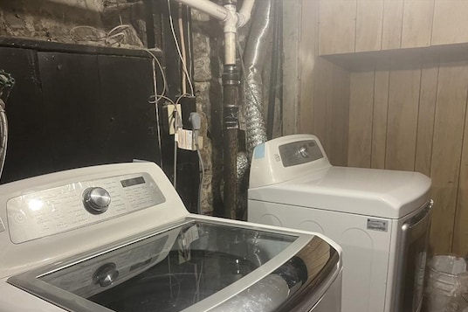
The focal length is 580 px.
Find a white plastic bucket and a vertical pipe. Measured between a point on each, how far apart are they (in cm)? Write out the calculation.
White plastic bucket: at (453, 294), depth ≈ 283.3 cm
Vertical pipe: at (230, 137), depth ≈ 251.1 cm
Gap in the image plane ≈ 129.8 cm
Depth gap = 283.3 − 251.1 = 32.2 cm
Straight-line distance = √(gap in the image plane² + depth gap²) = √(129.8² + 32.2²) = 133.7 cm
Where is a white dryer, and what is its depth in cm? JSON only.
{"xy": [368, 253], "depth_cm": 221.0}
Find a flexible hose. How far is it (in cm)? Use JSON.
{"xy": [2, 140], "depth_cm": 163.5}
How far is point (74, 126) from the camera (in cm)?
196.2
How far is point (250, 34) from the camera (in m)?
2.75
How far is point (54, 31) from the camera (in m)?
2.02
